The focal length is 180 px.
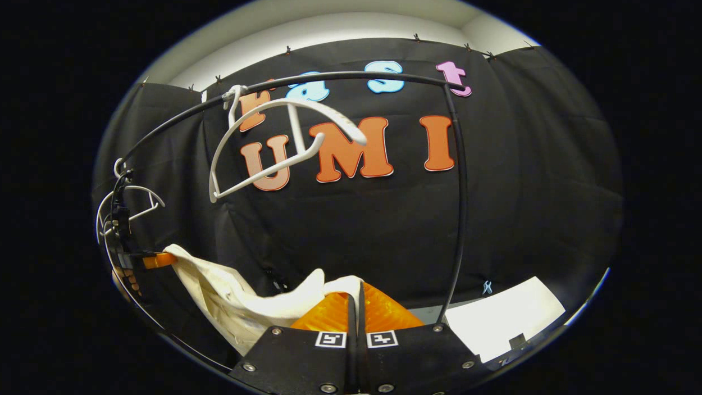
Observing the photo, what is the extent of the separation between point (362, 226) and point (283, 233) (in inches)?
18.22

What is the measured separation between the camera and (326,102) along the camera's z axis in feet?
2.55

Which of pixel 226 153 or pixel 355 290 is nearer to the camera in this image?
pixel 355 290

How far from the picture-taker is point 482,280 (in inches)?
40.34

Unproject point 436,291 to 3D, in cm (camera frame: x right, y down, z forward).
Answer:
(65.2, 81.0, 108.0)

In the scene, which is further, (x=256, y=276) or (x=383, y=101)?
(x=256, y=276)

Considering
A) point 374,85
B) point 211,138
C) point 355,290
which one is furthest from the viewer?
point 211,138

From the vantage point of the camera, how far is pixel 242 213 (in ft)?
3.20

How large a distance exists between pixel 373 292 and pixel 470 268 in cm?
131.4

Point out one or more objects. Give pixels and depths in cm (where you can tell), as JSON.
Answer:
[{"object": "white sheet", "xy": [504, 317]}, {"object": "garment", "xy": [229, 295]}, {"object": "bare white hanger", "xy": [274, 146]}, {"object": "black rail", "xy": [341, 75], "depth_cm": 24.0}]

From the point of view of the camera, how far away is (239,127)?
2.746ft

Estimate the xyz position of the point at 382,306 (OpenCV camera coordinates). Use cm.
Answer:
(2.1, 8.1, 9.6)

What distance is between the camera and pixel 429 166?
2.666 ft

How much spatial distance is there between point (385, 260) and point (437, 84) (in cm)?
100.5

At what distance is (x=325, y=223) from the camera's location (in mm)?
944

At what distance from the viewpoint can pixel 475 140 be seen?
0.76m

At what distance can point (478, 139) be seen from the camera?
756 mm

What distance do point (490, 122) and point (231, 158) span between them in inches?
61.54
